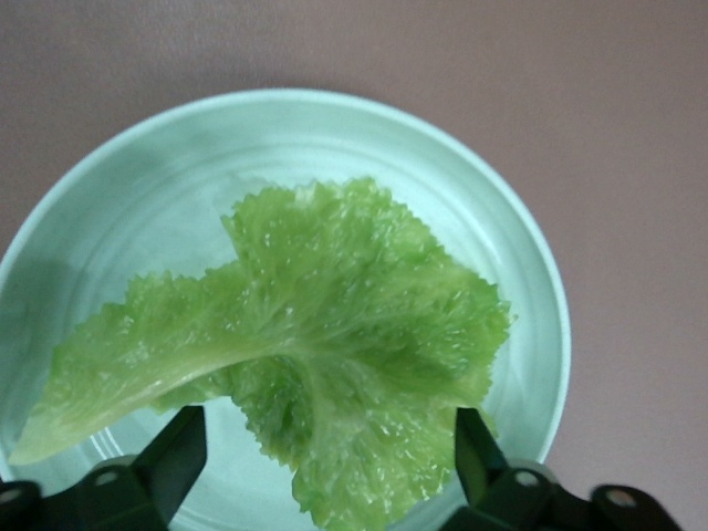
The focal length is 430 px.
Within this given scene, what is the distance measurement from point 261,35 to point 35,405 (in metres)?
0.143

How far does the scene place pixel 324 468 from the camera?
0.489 feet

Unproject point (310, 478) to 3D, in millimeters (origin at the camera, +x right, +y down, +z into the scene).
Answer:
(-17, 73, 149)

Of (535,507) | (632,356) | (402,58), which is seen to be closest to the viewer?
(535,507)

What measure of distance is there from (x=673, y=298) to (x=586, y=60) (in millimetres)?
111

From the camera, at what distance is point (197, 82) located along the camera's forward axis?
0.478ft

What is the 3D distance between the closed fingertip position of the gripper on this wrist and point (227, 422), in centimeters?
4.0

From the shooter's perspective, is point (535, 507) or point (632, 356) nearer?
point (535, 507)

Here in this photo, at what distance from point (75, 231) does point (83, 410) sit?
56 millimetres

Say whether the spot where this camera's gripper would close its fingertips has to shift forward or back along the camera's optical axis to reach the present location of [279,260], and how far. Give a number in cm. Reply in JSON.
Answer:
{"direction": "back", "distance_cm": 2.1}

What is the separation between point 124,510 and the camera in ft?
0.289

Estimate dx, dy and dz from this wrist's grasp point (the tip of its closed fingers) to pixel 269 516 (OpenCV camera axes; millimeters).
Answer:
(-26, 39, 11)

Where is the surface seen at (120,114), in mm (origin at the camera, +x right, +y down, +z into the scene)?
(-81, -53, 145)

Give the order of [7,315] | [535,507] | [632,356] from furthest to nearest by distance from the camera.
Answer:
1. [632,356]
2. [7,315]
3. [535,507]

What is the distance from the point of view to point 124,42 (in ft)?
0.460

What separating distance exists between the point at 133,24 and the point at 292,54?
5.2 cm

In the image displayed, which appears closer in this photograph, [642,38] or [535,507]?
[535,507]

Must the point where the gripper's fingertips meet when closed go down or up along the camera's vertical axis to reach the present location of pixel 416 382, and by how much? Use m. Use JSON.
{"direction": "up", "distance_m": 0.023}

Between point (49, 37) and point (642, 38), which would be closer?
point (49, 37)

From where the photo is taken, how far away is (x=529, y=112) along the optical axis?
0.536 feet

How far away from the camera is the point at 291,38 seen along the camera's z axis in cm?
14.7

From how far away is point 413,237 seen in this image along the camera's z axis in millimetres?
152

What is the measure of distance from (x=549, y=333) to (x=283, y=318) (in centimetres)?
9.7

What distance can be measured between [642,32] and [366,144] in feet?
0.391

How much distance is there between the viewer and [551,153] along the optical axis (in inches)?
6.61

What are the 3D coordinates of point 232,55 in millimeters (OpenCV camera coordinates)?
(-43, -73, 145)

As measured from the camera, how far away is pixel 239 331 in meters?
0.141
